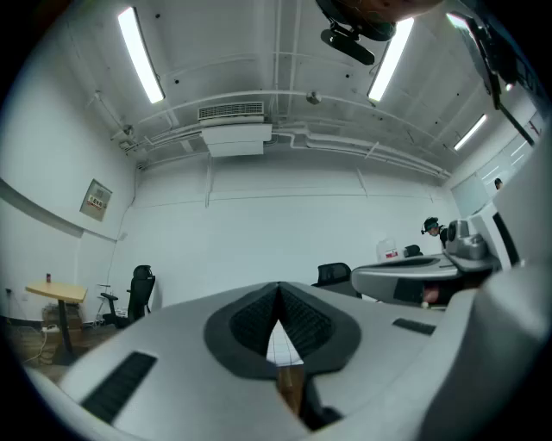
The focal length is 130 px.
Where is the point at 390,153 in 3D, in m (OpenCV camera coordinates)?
(2.015, -1.200, 1.718)

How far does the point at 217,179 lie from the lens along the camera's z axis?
1.480m

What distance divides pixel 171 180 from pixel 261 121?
1452 millimetres

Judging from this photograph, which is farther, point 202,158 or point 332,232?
point 202,158

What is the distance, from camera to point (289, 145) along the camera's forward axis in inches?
65.29

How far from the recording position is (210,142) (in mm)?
1413

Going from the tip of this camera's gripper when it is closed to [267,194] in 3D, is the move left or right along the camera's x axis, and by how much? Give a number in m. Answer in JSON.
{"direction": "left", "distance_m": 0.107}

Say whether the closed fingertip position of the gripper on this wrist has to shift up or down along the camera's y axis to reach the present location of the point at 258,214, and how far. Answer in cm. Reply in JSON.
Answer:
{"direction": "up", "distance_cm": 12.8}

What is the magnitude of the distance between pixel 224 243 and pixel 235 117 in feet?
4.741

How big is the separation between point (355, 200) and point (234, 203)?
4.706ft

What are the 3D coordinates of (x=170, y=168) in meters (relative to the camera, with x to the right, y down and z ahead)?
(-1.584, -0.788, 1.542)

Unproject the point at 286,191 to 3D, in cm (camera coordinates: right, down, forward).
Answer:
(11.2, -33.1, 143.4)

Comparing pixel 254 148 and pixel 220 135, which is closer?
pixel 220 135

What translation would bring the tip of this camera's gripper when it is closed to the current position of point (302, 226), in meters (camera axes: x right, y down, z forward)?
(0.256, -0.001, 1.215)

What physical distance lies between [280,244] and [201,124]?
169.2 centimetres

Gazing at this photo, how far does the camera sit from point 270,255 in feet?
4.076

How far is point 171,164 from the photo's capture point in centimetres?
156.4

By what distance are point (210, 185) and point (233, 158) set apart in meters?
0.484

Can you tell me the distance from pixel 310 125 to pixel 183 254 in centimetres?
240.7

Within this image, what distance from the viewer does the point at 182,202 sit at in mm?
1389

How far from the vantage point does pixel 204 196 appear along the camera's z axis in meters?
1.411

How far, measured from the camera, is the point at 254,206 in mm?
1381

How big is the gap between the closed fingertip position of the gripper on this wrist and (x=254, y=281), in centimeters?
120.3

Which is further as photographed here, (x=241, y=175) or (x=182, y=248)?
(x=241, y=175)

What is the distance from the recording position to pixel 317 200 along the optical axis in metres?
1.409
